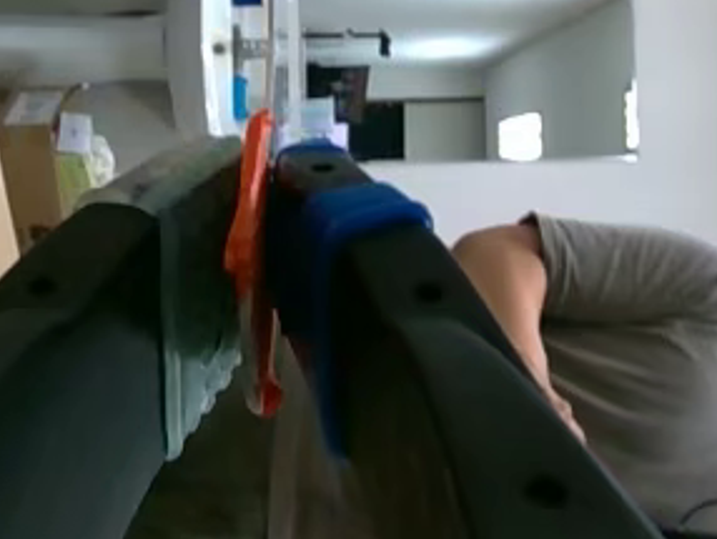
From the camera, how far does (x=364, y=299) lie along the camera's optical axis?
0.094 metres

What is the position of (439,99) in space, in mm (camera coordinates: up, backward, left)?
(476, -2700, -226)

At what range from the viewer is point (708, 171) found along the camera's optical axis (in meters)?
2.475

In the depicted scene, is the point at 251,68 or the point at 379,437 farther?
the point at 251,68

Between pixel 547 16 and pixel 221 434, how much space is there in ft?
6.498

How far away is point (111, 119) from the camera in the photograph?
7.790 feet

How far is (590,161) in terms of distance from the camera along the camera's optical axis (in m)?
2.482

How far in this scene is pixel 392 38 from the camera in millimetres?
2716

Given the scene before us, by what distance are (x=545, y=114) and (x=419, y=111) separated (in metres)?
0.345

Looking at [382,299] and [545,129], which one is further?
[545,129]

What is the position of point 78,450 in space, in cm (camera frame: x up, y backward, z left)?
(-1.5, -8.7, 2.4)

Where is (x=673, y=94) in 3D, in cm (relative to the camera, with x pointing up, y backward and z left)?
(44.6, -245.4, -79.8)

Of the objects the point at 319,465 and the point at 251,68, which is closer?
the point at 319,465

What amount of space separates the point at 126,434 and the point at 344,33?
2.740 metres

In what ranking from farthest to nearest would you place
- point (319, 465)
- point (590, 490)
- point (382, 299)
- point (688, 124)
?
point (688, 124), point (319, 465), point (382, 299), point (590, 490)

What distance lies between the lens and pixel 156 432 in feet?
0.348

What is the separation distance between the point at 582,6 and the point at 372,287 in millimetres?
2730

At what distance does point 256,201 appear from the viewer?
11.2 cm

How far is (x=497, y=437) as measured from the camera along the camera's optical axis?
73 millimetres

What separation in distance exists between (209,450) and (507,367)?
3.346 ft

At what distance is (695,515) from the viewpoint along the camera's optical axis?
1.046 metres

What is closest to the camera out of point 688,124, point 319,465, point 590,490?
point 590,490

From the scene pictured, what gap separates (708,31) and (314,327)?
256.8 cm
